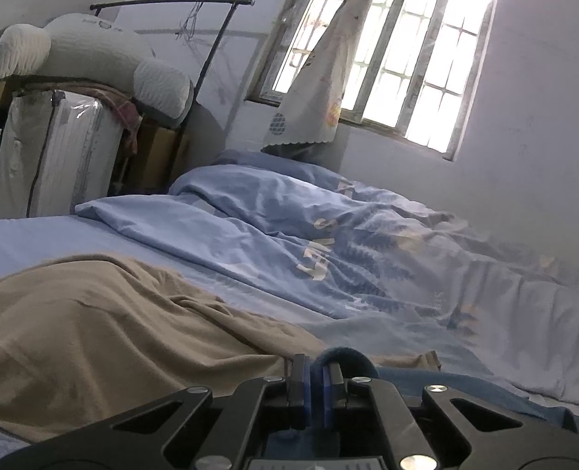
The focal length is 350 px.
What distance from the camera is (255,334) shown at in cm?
32.1

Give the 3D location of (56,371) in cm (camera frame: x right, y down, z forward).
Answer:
(-16.4, 8.7, 18.8)

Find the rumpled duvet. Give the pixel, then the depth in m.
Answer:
[344,250], 0.866 m

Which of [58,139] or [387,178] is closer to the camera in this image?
[58,139]

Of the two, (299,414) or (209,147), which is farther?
(209,147)

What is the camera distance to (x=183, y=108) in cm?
106.8

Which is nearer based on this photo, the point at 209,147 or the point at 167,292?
the point at 167,292

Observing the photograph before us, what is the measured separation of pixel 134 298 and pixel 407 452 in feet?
0.88

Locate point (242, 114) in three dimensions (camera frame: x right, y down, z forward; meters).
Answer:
(-0.214, -0.540, 1.484)

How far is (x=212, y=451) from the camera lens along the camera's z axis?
0.06 m

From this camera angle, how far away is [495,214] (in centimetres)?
122.5

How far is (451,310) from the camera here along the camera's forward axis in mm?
738

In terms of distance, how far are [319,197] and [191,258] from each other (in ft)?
1.60

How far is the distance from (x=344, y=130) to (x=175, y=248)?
0.97 metres

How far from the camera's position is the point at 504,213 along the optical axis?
1.21 m

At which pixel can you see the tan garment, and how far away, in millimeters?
(78, 324), 214 millimeters

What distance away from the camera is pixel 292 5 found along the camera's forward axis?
1446 millimetres

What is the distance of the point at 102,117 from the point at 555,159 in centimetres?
171.0

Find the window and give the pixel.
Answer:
(414,64)

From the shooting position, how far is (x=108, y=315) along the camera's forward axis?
0.763ft
